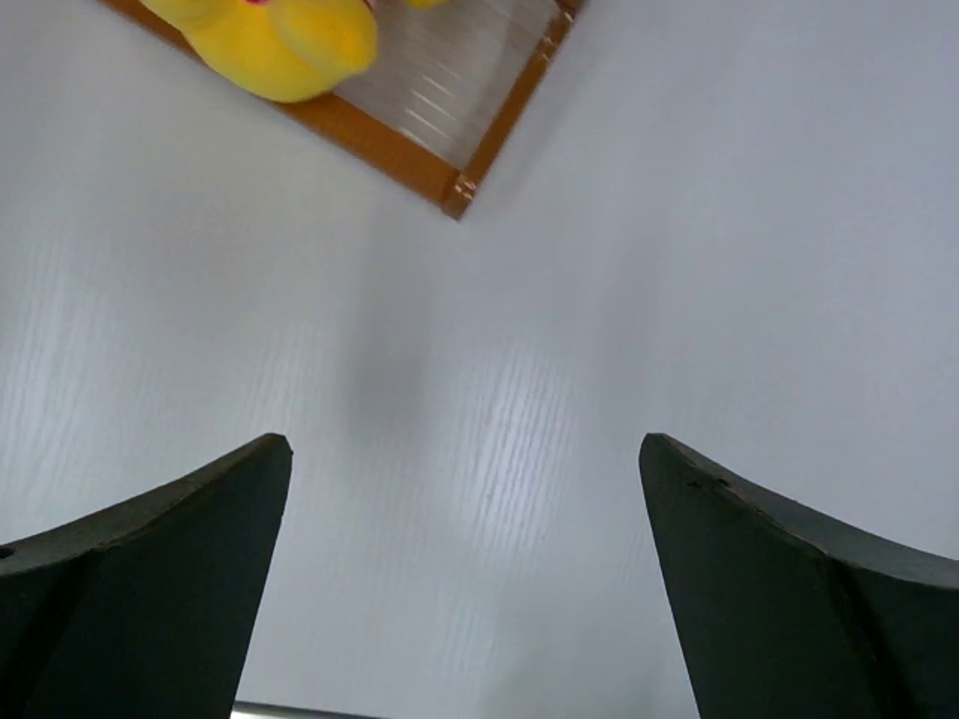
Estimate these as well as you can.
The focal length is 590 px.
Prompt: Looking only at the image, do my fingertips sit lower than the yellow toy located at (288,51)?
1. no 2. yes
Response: 2

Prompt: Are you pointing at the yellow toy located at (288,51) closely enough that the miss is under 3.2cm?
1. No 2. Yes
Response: 1

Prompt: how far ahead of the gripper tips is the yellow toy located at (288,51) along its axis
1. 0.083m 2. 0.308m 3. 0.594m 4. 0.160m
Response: 4

